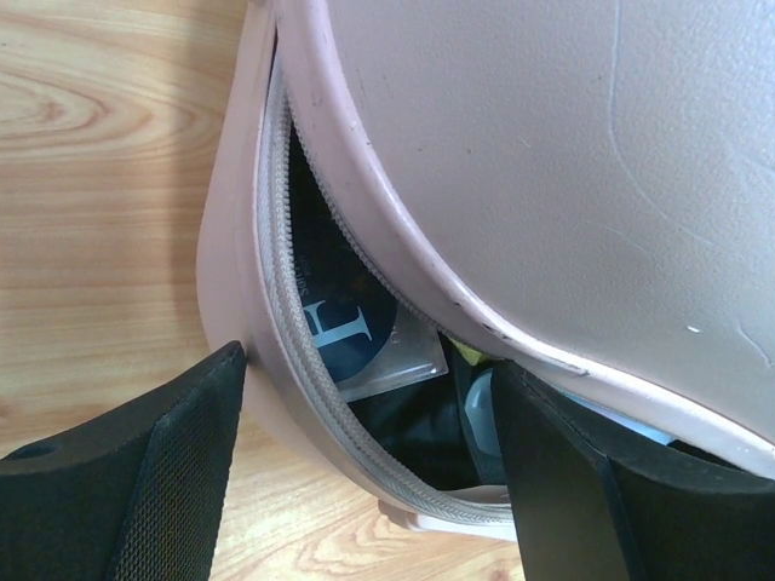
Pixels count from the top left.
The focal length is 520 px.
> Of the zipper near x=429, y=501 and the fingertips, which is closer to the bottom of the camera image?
The zipper near x=429, y=501 is closer to the bottom edge than the fingertips.
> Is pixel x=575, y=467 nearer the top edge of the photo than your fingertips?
No.
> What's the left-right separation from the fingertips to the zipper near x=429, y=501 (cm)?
1.4 cm right, more or less.
